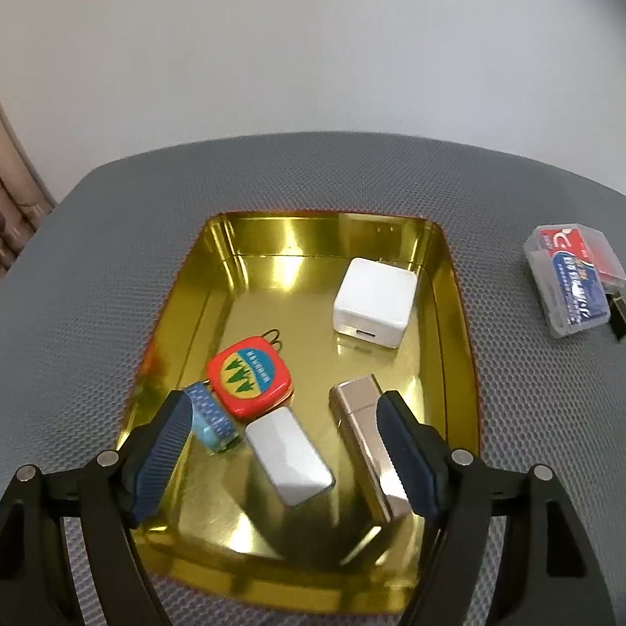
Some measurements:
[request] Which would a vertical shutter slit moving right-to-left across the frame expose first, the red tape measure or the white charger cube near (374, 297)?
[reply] the white charger cube
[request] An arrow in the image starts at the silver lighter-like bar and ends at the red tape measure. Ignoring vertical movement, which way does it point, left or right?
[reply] left
